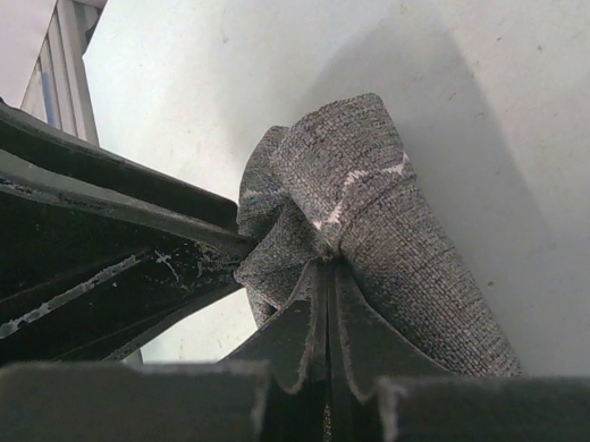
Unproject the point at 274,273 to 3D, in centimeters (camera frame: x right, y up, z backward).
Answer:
(-0.6, -1.5, -13.9)

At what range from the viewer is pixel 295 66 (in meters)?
0.181

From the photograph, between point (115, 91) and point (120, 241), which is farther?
point (115, 91)

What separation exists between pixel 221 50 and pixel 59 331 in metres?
0.142

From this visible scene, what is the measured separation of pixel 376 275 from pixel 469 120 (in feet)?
0.165

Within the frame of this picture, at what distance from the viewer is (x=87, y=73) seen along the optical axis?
14.36 inches

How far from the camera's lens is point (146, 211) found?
0.130 m

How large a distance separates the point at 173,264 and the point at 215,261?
1.2 cm

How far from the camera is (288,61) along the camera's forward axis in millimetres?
185

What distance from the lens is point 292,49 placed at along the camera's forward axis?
0.183m

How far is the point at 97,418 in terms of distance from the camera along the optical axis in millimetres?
32

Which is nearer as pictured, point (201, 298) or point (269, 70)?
point (201, 298)

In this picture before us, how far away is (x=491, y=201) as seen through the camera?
121 mm

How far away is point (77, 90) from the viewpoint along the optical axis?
380 mm

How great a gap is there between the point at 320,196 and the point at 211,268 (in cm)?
4.7

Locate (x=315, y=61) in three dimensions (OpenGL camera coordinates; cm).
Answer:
(0.8, 5.7, -17.2)

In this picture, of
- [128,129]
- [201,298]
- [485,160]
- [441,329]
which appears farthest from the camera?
[128,129]

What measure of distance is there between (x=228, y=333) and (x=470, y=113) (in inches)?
5.52

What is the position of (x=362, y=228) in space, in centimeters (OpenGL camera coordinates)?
(1.5, -0.2, -11.1)

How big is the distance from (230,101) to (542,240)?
0.483 feet

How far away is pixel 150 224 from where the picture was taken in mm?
130

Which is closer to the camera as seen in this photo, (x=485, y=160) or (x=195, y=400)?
(x=195, y=400)

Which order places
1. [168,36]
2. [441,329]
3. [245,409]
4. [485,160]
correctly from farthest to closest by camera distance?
1. [168,36]
2. [485,160]
3. [441,329]
4. [245,409]
